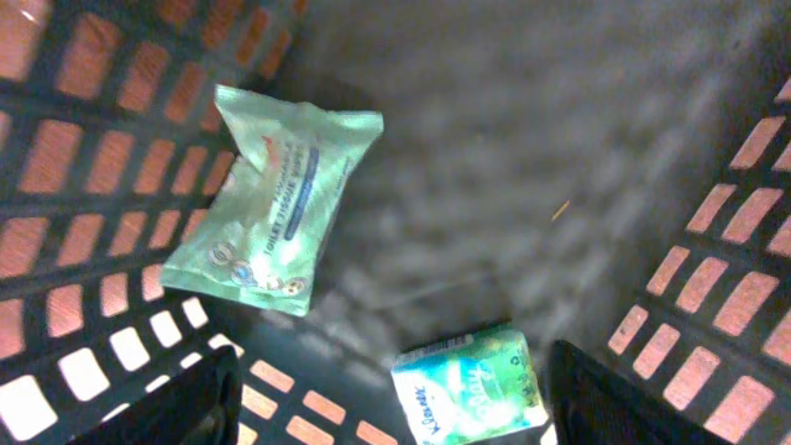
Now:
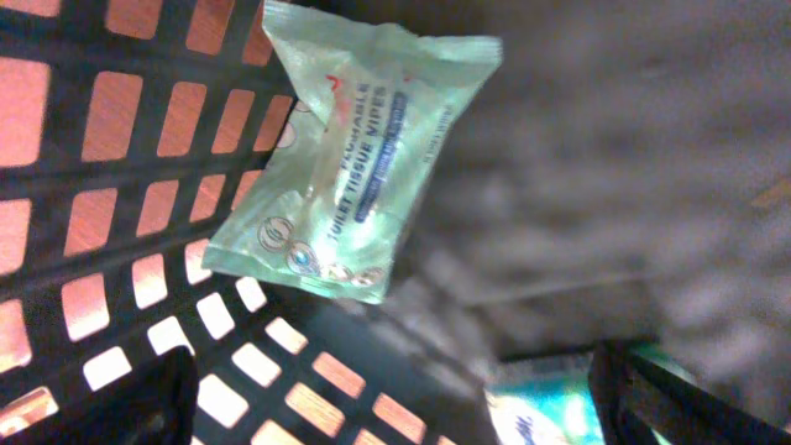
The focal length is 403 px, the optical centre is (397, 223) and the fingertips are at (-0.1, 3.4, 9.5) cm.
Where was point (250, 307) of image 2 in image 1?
[194, 324]
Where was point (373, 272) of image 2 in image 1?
[299, 281]
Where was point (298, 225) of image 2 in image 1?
[239, 247]
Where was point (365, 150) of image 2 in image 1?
[290, 186]
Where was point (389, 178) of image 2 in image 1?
[309, 207]
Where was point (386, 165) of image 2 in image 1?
[306, 197]
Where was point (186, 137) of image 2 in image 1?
[155, 180]
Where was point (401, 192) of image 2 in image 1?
[318, 218]
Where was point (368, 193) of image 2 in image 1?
[294, 218]
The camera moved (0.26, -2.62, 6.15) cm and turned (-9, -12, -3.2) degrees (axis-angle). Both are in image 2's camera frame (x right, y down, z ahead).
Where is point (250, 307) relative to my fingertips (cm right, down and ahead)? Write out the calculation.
Match in image 1: (194, 324)
Lens distortion: small
With the camera's turn undone = (194, 324) rotated by (9, 12, 3.2) degrees = (291, 245)
Parallax in y = 245 - 307 = -62 px
Pixels from centre = 245 - 223 = 22 px
Depth = (focal length * move down - pixels from centre * move ahead) / parallax = (403 * (-2.62) - 22 * 6.15) / (-62) = (-1055.86 - 135.3) / (-62) = -1191.16 / (-62) = 19.2 cm
Right of the camera = (x - centre x) * depth / focal length = (250 - 397) * 19.2 / 403 = -7.0 cm
Down from the camera = (y - centre y) * depth / focal length = (307 - 223) * 19.2 / 403 = 4.0 cm
From the fingertips = (right, down, depth) - fingertips = (-7.0, 4.0, 19.2) - (-0.1, 3.4, 9.5) = (-6.9, 0.6, 9.7) cm
If I closed now, would that point be between the fingertips? no
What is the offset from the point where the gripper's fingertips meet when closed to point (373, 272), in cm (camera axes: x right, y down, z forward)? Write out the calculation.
Match in image 1: (299, 281)
Lens distortion: small
With the camera's turn undone = (299, 281) rotated by (9, 12, 3.2) degrees = (385, 213)
Parallax in y = 213 - 272 = -59 px
Pixels from centre = 213 - 223 = -10 px
Depth = (focal length * move down - pixels from centre * move ahead) / parallax = (403 * (-2.62) - (-10) * 6.15) / (-59) = (-1055.86 - (-61.5)) / (-59) = -994.36 / (-59) = 16.9 cm
Right of the camera = (x - centre x) * depth / focal length = (373 - 397) * 16.9 / 403 = -1.0 cm
Down from the camera = (y - centre y) * depth / focal length = (272 - 223) * 16.9 / 403 = 2.1 cm
From the fingertips = (right, down, depth) - fingertips = (-1.0, 2.1, 16.9) - (-0.1, 3.4, 9.5) = (-0.9, -1.3, 7.4) cm
If I closed now, would that point be between the fingertips? no
